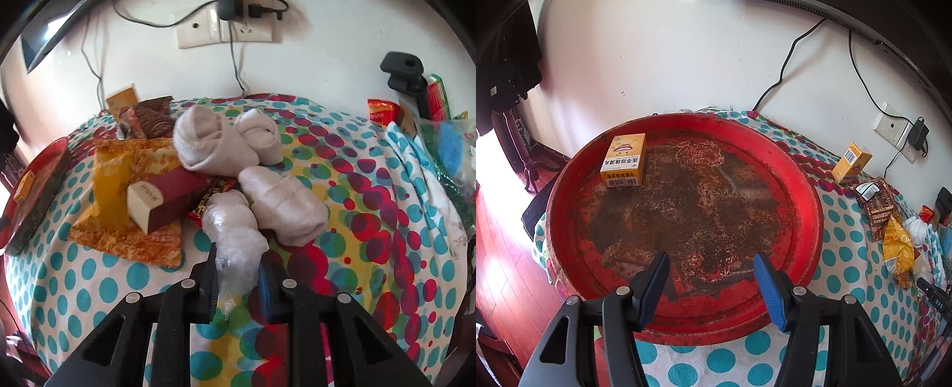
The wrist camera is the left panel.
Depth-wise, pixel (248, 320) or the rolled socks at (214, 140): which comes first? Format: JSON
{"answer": "pixel (248, 320)"}
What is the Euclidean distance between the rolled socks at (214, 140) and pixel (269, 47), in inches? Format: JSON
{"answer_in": 9.6}
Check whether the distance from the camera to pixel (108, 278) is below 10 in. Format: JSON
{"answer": true}
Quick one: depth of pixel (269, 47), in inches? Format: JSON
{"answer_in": 8.8}
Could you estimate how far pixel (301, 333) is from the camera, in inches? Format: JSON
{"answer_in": 1.9}
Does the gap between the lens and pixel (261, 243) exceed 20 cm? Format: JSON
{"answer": false}
